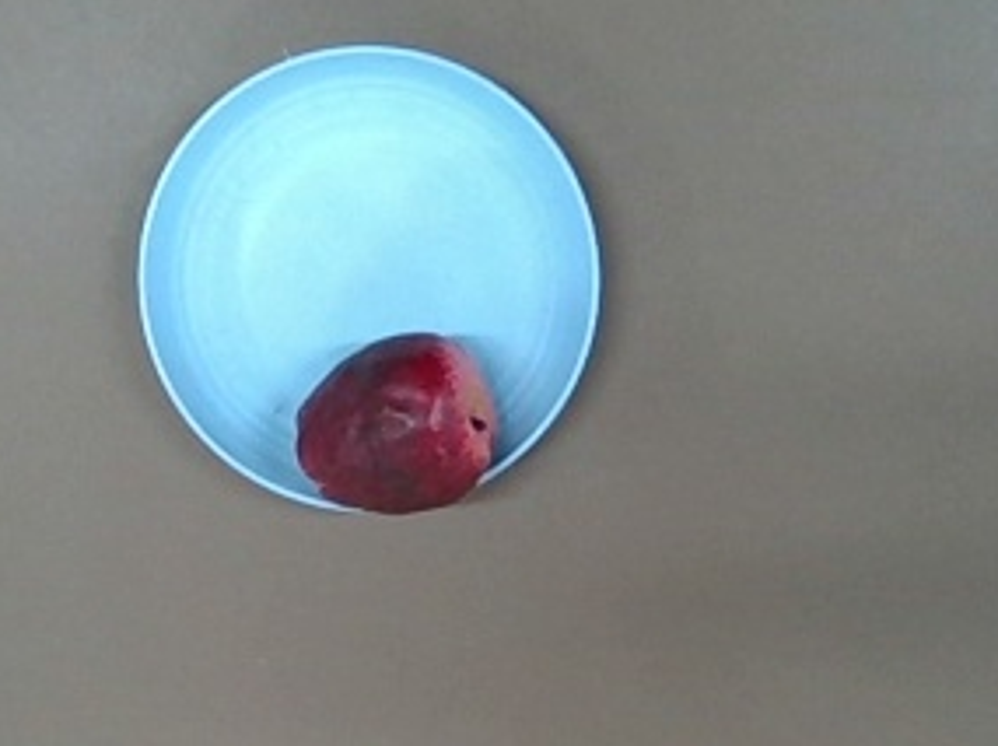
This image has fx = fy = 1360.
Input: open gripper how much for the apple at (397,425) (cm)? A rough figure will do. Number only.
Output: 9
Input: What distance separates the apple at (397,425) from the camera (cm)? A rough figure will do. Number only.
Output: 56
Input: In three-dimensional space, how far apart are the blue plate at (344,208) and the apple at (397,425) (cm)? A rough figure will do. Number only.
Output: 11
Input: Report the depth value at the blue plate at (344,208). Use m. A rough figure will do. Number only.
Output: 0.59
